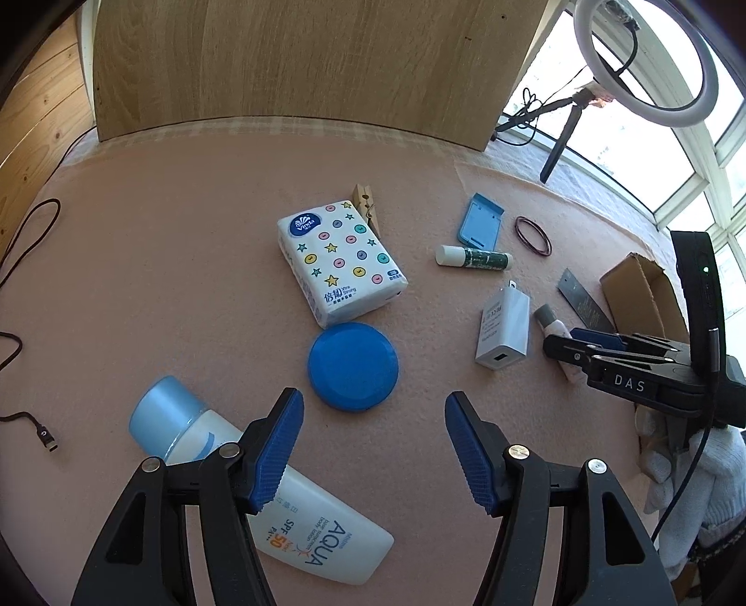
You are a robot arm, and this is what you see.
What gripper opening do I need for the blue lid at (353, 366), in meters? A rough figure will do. 0.05 m
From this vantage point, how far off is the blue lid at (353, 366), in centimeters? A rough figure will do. 15 cm
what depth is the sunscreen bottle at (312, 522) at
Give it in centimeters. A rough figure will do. 10 cm
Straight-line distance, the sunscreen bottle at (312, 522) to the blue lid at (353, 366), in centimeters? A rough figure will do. 8 cm
